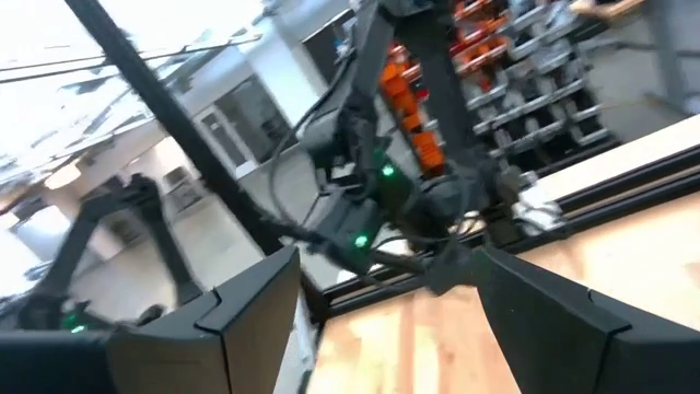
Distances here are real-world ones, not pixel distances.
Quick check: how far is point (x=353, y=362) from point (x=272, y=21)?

5272 mm

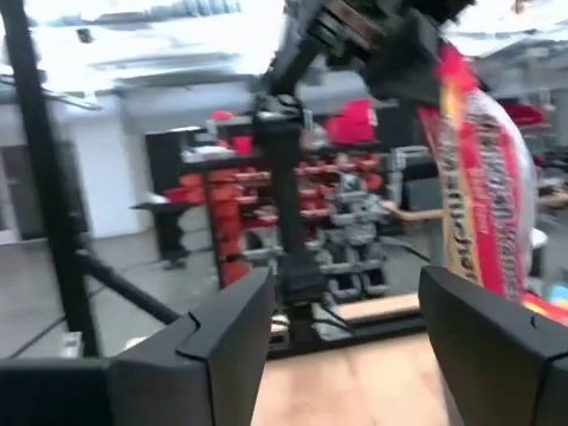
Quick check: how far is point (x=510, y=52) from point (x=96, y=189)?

5229 mm

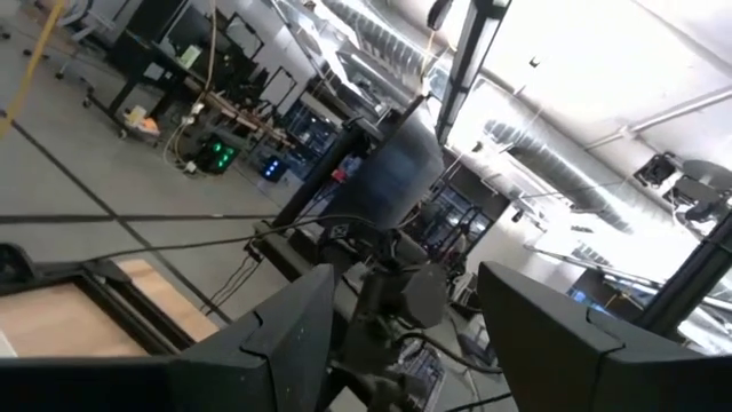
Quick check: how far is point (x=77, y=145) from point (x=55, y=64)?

1964 mm

